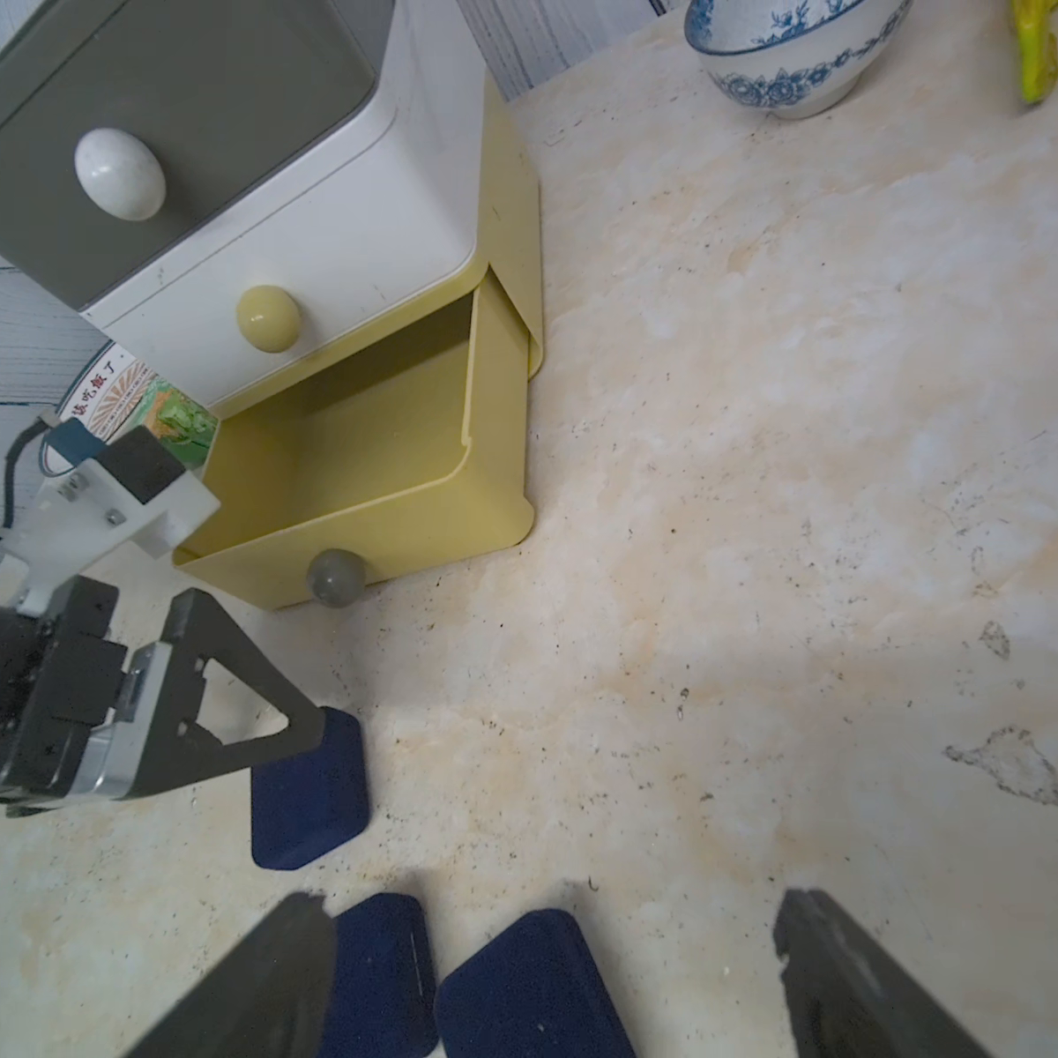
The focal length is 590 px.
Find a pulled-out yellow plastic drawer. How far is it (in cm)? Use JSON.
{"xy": [374, 465], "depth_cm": 36.7}
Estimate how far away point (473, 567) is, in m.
0.301
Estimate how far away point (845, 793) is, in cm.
19.0
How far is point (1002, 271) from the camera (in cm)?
23.7
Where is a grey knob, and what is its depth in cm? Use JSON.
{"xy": [339, 567], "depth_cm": 28.9}
